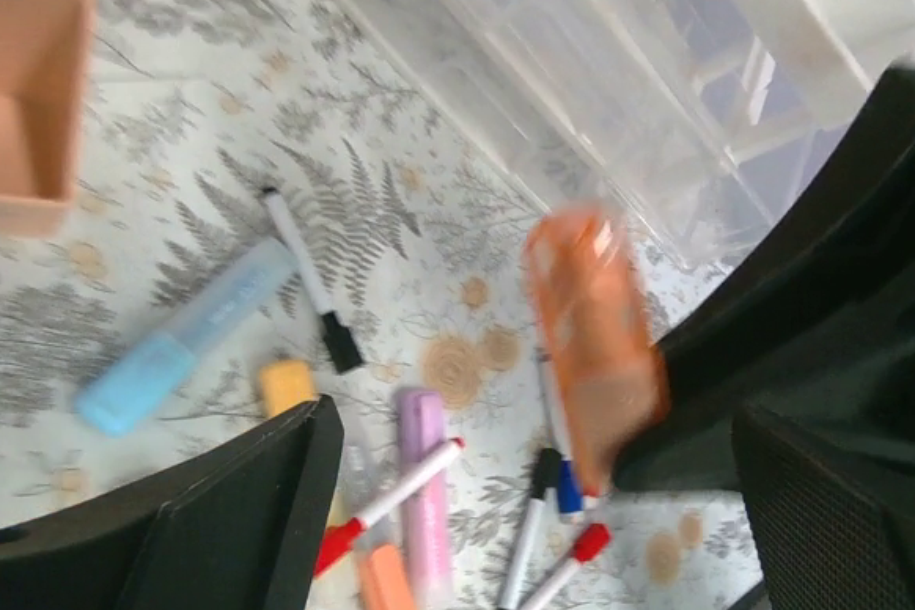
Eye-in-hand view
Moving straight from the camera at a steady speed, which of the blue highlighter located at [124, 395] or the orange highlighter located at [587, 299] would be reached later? The blue highlighter
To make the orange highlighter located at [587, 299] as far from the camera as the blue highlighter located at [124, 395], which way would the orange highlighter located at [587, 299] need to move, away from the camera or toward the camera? Away from the camera
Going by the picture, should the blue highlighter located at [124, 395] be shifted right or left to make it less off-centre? Right
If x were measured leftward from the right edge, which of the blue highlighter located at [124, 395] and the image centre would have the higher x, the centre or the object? The object
